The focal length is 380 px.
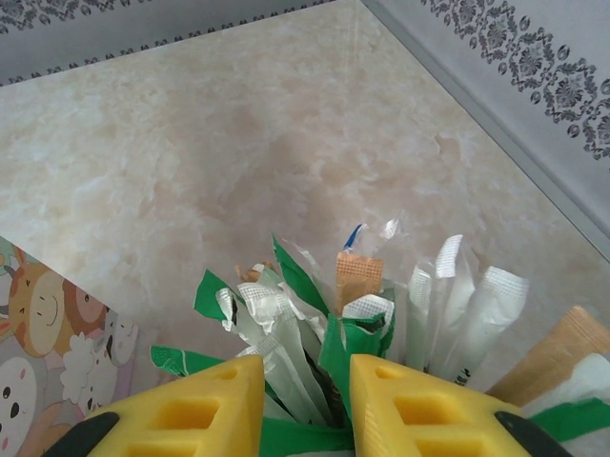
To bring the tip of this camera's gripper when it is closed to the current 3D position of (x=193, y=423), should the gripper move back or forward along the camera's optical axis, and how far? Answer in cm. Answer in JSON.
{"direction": "back", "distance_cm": 2.0}

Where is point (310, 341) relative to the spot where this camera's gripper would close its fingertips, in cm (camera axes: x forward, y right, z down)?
(4.0, 0.1, 0.3)

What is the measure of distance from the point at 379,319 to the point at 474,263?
0.292 m

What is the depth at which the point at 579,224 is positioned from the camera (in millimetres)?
396

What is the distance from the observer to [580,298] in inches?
13.68

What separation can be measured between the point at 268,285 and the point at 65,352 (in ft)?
0.618

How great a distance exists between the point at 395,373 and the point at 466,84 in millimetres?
531

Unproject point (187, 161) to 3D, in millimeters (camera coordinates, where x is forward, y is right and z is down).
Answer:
(453, -143, -86)

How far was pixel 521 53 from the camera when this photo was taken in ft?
1.399

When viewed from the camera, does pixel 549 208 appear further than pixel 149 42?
No

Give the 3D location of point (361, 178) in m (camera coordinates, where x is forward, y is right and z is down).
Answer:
(0.431, 0.065, -0.062)

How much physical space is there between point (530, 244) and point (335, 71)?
1.120 ft

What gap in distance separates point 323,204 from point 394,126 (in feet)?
0.495

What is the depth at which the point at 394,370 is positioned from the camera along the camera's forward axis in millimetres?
80

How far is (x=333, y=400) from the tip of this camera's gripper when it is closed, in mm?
49

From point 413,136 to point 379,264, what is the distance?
0.381 m

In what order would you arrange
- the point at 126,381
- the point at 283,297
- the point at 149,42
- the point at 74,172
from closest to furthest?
the point at 283,297 → the point at 126,381 → the point at 74,172 → the point at 149,42

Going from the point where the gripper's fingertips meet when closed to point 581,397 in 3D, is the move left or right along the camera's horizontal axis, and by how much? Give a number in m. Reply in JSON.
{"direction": "right", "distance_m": 0.085}

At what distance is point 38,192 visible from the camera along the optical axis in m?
0.433

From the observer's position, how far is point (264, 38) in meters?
0.583

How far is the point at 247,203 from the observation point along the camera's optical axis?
41.8 cm

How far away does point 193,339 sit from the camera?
1.116 feet

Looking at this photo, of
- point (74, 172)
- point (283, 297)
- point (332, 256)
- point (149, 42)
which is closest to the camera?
point (283, 297)

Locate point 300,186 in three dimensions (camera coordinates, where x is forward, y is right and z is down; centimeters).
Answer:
(42.8, -0.5, -5.3)

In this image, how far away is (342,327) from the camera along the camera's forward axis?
0.365 feet

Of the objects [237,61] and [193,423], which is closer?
[193,423]

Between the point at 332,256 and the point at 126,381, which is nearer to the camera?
the point at 126,381
